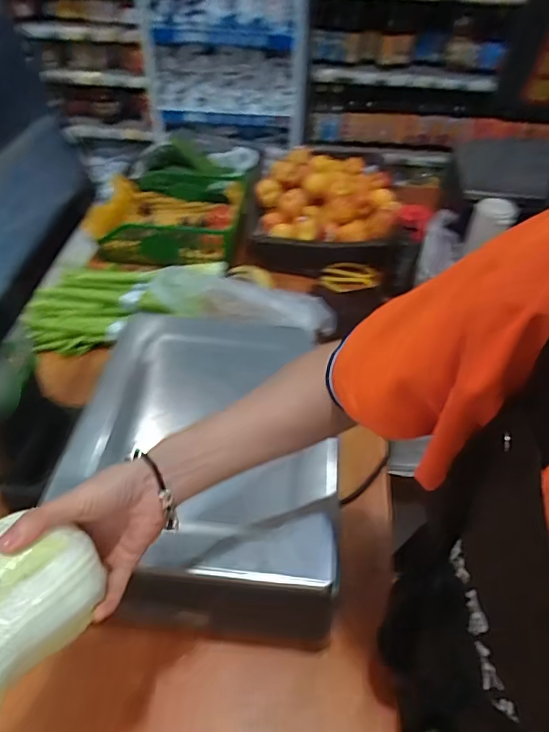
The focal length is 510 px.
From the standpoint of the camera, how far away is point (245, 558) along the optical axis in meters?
0.481

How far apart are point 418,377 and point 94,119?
108.06 inches

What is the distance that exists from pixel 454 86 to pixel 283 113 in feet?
2.705

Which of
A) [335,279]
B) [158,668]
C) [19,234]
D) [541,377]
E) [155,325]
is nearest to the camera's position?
[541,377]

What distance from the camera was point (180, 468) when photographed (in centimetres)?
39.2

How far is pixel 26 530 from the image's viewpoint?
0.337 meters

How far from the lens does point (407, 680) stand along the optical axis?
473 millimetres

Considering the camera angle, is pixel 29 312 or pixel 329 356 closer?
pixel 329 356

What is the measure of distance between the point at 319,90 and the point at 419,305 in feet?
8.226

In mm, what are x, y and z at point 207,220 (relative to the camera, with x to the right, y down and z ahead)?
(-152, -330, 1168)

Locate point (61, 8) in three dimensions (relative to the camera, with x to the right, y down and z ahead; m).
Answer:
(-0.926, -1.554, 2.236)

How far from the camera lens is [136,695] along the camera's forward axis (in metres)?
0.540

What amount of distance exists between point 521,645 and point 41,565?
0.300 meters

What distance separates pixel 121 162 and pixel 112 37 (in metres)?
0.560

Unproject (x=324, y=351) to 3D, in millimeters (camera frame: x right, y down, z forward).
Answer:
(42, -12, 428)

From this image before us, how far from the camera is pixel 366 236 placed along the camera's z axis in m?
1.076

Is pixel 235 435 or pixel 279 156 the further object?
pixel 279 156

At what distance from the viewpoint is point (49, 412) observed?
68.1 cm

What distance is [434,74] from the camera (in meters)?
2.471

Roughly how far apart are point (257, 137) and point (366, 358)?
93.26 inches

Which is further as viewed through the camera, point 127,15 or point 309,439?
point 127,15

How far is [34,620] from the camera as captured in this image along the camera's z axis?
0.317m

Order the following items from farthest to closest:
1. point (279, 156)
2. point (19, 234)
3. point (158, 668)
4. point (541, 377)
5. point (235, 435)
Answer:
point (279, 156)
point (158, 668)
point (19, 234)
point (235, 435)
point (541, 377)
